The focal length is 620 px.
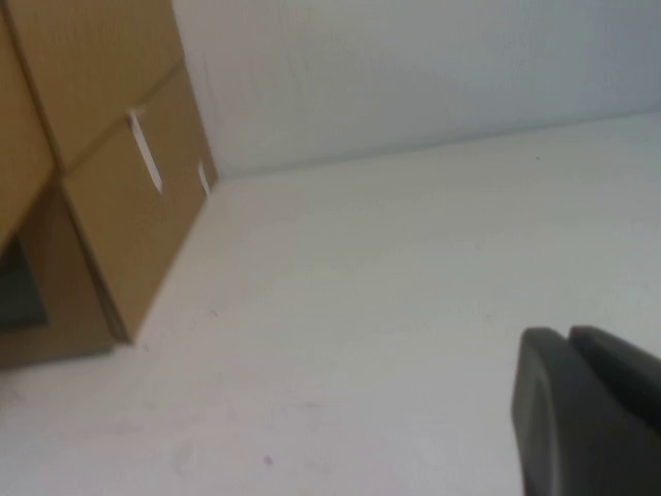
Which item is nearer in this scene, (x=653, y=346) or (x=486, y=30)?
(x=653, y=346)

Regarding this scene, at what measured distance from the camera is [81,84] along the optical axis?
474 millimetres

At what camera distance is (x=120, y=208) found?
51.3cm

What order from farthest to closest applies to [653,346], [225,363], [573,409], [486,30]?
[486,30], [225,363], [653,346], [573,409]

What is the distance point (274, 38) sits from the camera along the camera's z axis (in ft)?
2.27

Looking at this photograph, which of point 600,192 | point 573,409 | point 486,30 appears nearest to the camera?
point 573,409

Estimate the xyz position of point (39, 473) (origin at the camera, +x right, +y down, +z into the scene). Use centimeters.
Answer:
(-17.7, 13.8, 39.5)

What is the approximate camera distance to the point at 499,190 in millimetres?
609

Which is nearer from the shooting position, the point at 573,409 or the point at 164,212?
the point at 573,409

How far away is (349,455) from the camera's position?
1.152 ft

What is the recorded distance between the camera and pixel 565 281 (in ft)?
1.48

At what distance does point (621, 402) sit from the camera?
7.5 cm

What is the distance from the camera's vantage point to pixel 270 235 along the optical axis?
2.052 ft

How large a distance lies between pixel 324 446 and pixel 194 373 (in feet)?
0.43

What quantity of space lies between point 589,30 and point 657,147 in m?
0.15

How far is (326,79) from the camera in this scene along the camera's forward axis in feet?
2.34

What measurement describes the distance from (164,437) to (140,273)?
17.8cm

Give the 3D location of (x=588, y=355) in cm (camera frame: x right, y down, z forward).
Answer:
(4.0, 1.5, 9.4)

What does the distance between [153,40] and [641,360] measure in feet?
2.02

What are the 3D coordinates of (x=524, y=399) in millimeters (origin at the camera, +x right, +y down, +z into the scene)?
(35, 25, 109)

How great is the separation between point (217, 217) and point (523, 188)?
323 mm

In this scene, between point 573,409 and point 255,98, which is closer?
point 573,409

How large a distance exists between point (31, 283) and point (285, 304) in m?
0.19
